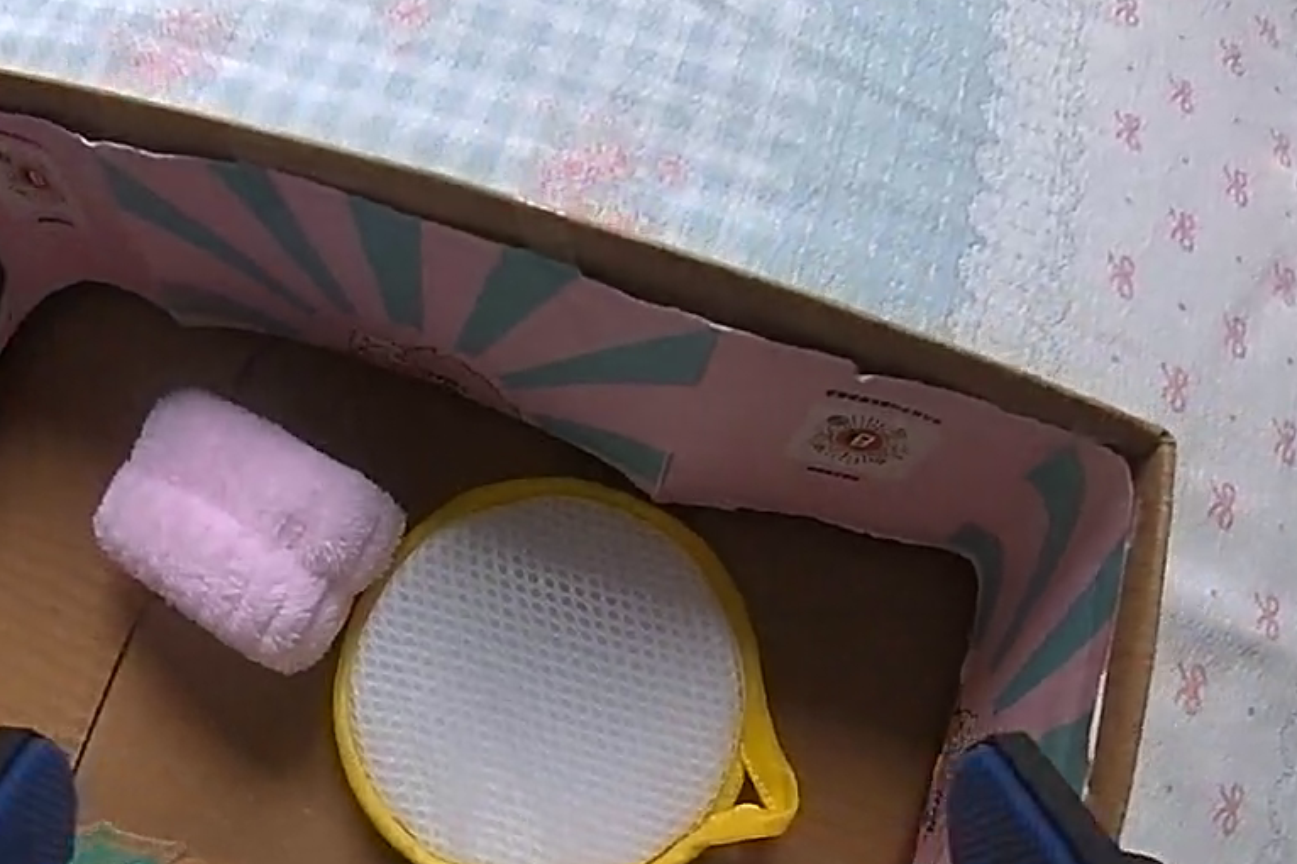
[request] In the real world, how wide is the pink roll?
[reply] Approx. 0.049 m
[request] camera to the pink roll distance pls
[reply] Approx. 0.240 m
